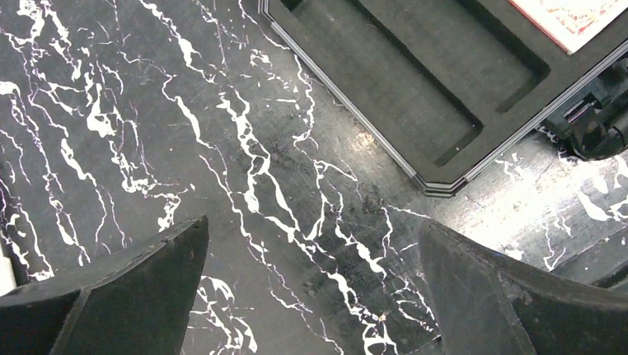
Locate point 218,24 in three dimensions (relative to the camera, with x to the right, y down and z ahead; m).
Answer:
(-0.090, -0.146, 0.340)

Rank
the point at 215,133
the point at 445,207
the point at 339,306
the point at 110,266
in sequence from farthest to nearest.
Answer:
1. the point at 215,133
2. the point at 339,306
3. the point at 445,207
4. the point at 110,266

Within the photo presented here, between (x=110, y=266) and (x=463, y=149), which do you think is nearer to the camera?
(x=110, y=266)

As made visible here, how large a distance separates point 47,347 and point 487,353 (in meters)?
0.096

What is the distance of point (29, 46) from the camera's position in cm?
40.3

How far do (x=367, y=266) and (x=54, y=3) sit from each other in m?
0.436

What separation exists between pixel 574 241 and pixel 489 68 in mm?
145

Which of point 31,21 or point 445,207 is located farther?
point 31,21

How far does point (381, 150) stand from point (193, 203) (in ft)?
0.613

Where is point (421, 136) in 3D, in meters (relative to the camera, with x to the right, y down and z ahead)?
(0.079, -0.030, 0.262)

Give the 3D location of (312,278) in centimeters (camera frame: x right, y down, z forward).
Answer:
(-0.1, 9.0, 31.4)

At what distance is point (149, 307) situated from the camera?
0.322 ft

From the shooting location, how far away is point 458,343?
10.6cm

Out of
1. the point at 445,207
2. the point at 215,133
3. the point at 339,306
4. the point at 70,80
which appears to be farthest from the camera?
the point at 70,80

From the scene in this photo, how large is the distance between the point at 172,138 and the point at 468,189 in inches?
10.87

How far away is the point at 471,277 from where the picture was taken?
0.098m

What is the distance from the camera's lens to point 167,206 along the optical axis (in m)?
0.354

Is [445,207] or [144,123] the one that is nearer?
[445,207]

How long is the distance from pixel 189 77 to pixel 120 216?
16.0 cm

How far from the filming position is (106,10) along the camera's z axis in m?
0.375

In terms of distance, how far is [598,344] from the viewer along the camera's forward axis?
0.177ft

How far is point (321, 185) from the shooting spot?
1.026 feet

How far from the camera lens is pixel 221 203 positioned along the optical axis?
338mm
